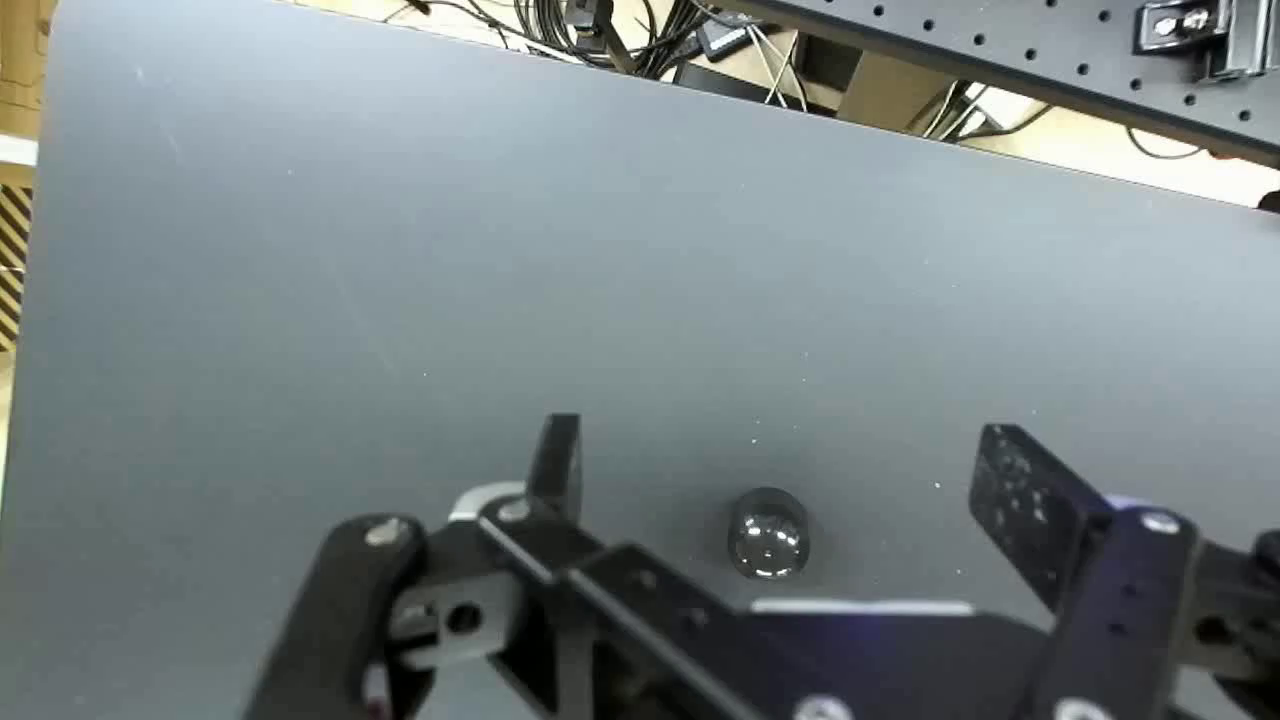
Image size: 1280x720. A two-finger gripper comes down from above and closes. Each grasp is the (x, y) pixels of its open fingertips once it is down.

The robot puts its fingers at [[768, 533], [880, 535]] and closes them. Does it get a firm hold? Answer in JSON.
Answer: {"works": false, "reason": "finger_hits_object"}

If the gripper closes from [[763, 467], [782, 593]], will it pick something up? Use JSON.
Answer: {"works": true}

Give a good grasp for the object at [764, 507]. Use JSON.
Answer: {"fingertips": [[714, 528], [823, 528]]}

